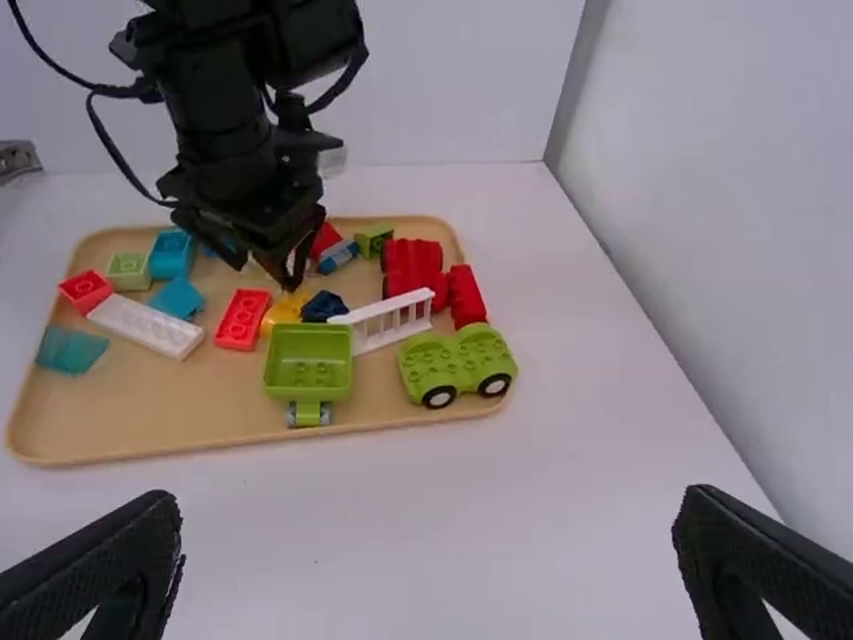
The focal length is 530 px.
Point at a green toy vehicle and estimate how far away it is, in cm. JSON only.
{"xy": [443, 367], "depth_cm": 42.6}
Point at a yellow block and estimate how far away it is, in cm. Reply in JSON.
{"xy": [285, 310], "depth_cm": 46.1}
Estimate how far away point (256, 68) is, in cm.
31.1
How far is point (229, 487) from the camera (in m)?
0.37
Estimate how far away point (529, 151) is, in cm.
71.8
